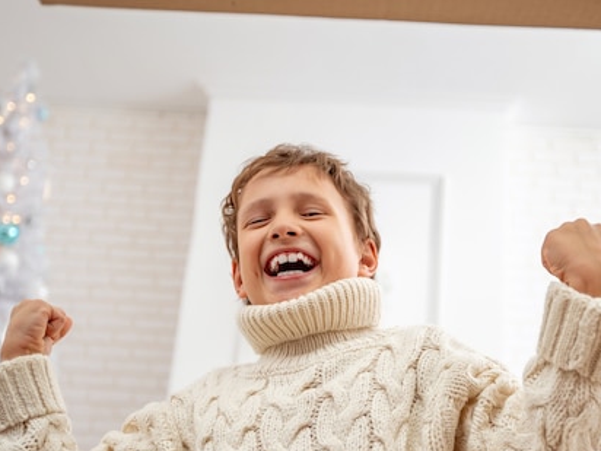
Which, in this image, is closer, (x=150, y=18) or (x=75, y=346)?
(x=150, y=18)

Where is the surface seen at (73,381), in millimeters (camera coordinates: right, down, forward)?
(-1014, 699, 3759)

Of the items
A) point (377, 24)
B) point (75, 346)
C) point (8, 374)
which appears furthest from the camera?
point (75, 346)

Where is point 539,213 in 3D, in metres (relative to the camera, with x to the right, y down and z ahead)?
(1.10, -0.05, 3.78)

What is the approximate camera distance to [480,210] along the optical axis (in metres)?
3.48

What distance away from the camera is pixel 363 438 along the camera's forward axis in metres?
0.81

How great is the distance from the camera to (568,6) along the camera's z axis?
0.58 metres

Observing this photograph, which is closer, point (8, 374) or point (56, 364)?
point (8, 374)

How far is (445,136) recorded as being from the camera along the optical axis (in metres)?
3.55

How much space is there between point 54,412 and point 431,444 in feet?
1.36

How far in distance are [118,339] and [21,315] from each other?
9.58 feet

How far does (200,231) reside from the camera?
3548 millimetres

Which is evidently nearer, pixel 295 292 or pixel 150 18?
pixel 295 292

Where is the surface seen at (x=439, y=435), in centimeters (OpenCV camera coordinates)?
(13, 20, 78)

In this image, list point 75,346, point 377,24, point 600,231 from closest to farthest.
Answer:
point 600,231 < point 377,24 < point 75,346

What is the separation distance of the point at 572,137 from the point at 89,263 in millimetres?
2326

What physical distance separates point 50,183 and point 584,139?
251 centimetres

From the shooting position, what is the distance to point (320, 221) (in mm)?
1066

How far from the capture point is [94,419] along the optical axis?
3714 millimetres

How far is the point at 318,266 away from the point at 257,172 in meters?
0.17

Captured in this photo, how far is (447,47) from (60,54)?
1.56 metres

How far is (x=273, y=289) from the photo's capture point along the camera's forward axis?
1.03 metres

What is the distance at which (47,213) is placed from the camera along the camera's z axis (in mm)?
3923
